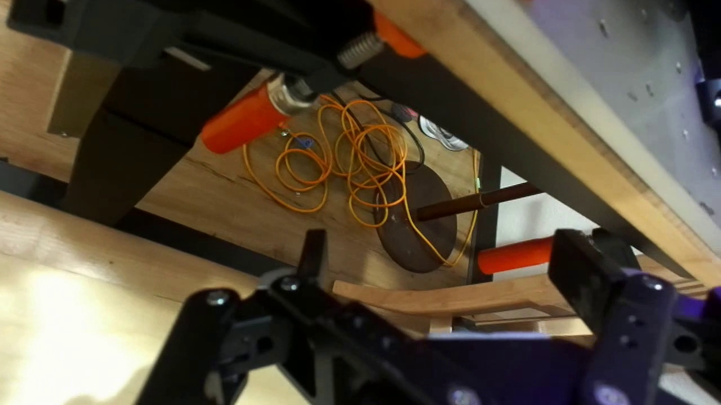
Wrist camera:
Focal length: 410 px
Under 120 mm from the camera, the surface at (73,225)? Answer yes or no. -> no
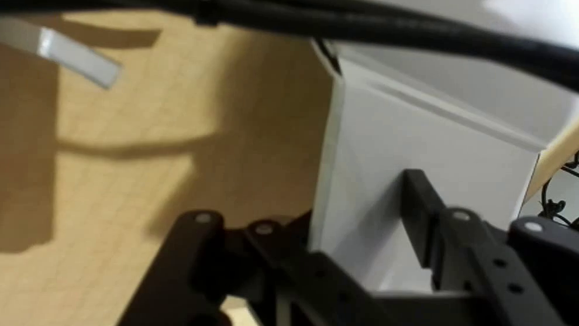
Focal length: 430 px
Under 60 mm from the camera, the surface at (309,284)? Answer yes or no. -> no
